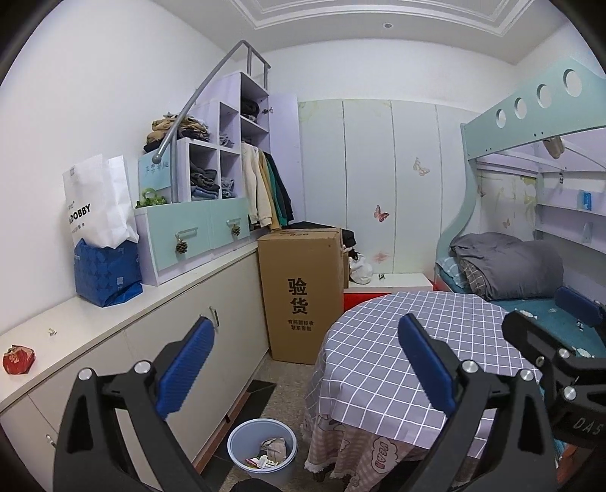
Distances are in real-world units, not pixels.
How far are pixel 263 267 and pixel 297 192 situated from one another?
0.768m

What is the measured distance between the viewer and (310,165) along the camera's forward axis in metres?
1.773

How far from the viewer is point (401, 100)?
1.473m

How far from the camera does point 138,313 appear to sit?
525 millimetres

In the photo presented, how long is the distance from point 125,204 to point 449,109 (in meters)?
2.210

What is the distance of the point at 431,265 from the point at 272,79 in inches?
83.95

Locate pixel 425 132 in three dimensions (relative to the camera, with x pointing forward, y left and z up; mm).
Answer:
(1495, -965, 957)

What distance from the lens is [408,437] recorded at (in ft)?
0.766

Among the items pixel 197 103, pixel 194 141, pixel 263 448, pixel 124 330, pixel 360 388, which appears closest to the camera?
pixel 360 388

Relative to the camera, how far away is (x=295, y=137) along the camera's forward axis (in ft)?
5.508

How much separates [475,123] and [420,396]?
1.783 metres

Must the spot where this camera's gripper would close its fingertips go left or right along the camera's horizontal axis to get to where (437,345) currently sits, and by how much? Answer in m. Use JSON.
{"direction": "right", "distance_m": 0.055}

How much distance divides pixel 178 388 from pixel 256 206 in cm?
136.2

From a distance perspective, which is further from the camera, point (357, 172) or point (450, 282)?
point (357, 172)

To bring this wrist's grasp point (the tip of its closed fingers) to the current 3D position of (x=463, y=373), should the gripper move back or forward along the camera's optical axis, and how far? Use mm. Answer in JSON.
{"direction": "back", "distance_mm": 70}

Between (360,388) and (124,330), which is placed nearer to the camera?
(360,388)

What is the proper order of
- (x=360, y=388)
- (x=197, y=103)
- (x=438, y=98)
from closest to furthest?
(x=360, y=388) < (x=197, y=103) < (x=438, y=98)

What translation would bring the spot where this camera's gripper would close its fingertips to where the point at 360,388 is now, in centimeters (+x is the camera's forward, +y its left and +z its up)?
(22.2, -9.9, -20.4)

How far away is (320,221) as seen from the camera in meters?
1.864

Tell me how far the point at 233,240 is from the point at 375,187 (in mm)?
1136

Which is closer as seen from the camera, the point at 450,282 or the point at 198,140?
the point at 198,140

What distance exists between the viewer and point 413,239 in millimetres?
1727

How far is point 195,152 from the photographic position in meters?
1.006

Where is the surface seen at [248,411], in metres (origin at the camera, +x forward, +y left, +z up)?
(0.991, 0.295, -0.832)

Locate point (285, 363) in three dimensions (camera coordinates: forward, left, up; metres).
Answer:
(1.402, 0.123, -0.721)

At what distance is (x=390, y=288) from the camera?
155.2cm

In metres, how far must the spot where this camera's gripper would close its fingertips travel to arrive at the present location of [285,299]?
1.197
